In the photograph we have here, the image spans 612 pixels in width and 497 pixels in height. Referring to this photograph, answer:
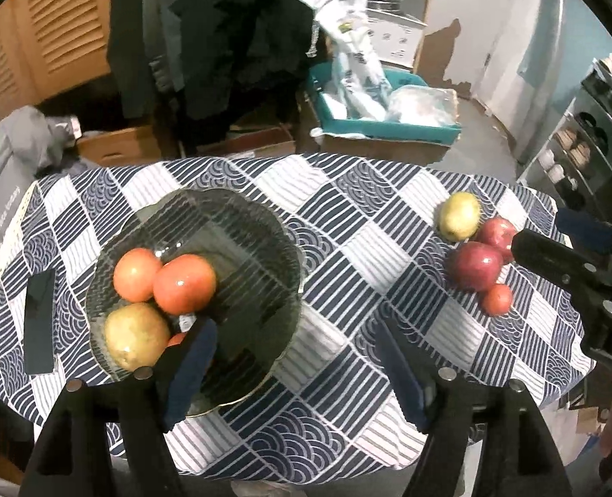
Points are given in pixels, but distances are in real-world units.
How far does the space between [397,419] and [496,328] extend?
0.647 feet

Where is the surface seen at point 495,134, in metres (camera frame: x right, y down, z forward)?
(1.221, -0.728, 1.253)

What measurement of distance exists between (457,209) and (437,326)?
0.154 metres

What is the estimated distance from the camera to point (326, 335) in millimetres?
243

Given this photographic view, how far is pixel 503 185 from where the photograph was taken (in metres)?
0.393

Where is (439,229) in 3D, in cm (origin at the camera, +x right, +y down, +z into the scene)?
(19.3, -2.7, 34.8)

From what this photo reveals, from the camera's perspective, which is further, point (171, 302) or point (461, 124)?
point (461, 124)

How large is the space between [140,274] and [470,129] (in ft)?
5.480

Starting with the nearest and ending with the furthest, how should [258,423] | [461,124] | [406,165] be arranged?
1. [258,423]
2. [406,165]
3. [461,124]

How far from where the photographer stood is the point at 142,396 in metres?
0.058

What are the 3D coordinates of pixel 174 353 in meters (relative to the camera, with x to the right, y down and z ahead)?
(-0.046, 0.037, 0.080)

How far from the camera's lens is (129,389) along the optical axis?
0.059m

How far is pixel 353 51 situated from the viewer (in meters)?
0.419

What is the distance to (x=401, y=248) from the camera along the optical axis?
0.323 metres

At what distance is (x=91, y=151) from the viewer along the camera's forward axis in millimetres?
618

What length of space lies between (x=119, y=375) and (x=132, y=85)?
58.1 cm

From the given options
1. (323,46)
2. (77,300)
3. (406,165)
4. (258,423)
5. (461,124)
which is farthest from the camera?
(461,124)

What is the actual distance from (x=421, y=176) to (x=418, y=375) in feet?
1.185

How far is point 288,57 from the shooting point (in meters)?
0.476

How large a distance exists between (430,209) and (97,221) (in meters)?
0.495

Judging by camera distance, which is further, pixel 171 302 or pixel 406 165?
pixel 406 165

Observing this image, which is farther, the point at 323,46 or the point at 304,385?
the point at 323,46

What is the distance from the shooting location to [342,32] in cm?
38.1
